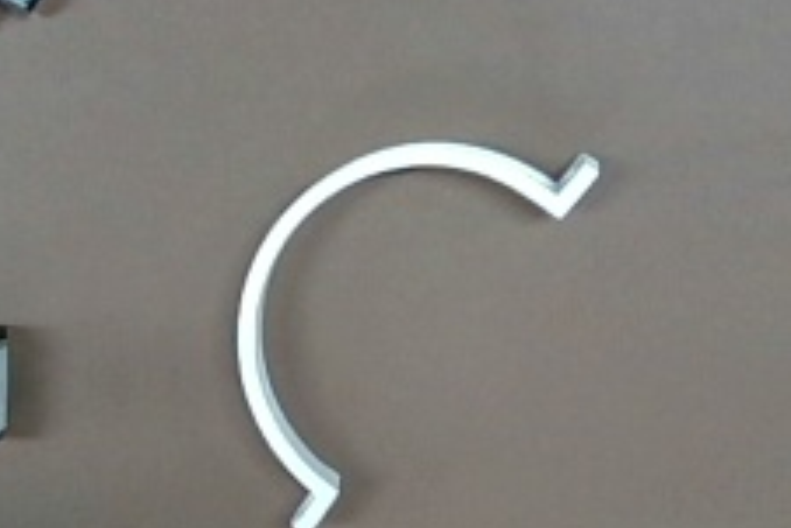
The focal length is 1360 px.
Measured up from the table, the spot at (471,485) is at 0.0 centimetres.
